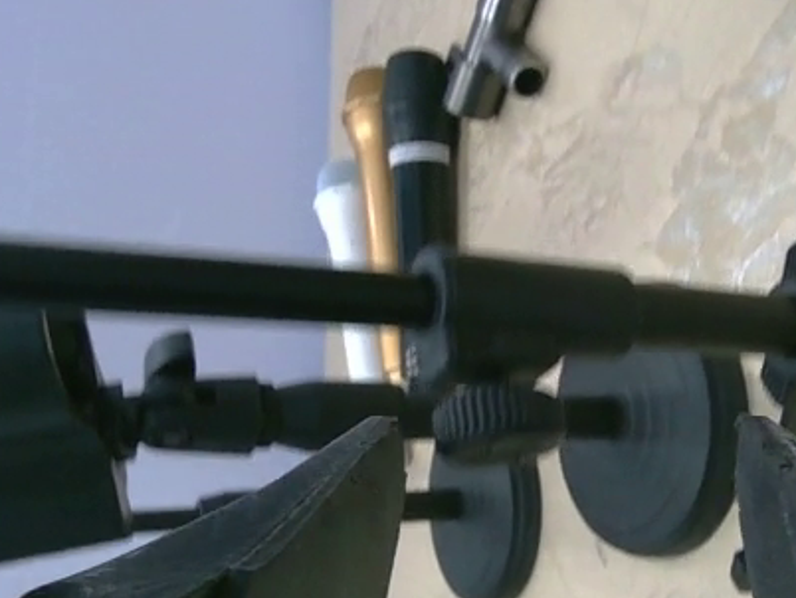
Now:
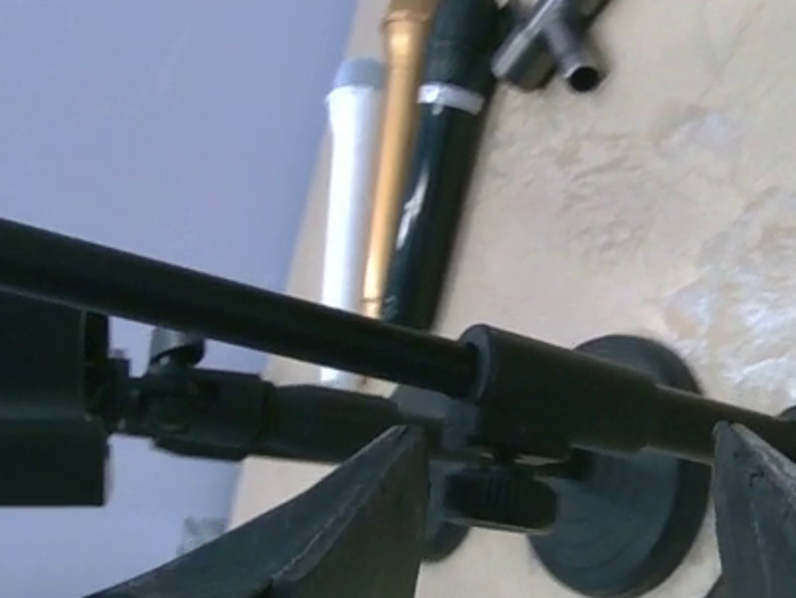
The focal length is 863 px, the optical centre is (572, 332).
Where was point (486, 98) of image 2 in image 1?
[452, 145]
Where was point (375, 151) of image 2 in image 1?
[366, 237]
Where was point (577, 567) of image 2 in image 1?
[638, 526]
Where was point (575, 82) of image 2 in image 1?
[521, 87]
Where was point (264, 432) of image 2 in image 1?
[267, 431]
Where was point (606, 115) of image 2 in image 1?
[558, 106]
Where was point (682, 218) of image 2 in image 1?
[648, 159]
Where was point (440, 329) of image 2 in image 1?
hidden
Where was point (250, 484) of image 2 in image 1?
out of view
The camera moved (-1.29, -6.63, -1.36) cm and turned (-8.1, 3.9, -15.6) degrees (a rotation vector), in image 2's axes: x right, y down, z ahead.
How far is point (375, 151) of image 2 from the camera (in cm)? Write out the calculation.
Match in image 1: (366, 237)
Lens distortion: small
Corrected for the turn = (366, 237) rotated by (8.1, -3.9, 15.6) degrees = (348, 46)
Shift in y = 46 − 151 = -105 px
Pixels from centre = 46 − 332 = -286 px
Depth = (focal length × move down − pixels from centre × move ahead) ÷ shift = (863 × (-6.63) − (-286) × (-1.36)) ÷ (-105) = (-5721.69 − 388.96) ÷ (-105) = -6110.65 ÷ (-105) = 58.2 cm
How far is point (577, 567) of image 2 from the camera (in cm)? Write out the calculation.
Match in image 1: (638, 526)
Lens distortion: small
Corrected for the turn = (638, 526) rotated by (8.1, -3.9, 15.6) degrees = (542, 405)
Shift in y = 405 − 567 = -162 px
Pixels from centre = 405 − 332 = 73 px
Depth = (focal length × move down − pixels from centre × move ahead) ÷ shift = (863 × (-6.63) − 73 × (-1.36)) ÷ (-162) = (-5721.69 − (-99.28)) ÷ (-162) = -5622.41 ÷ (-162) = 34.7 cm
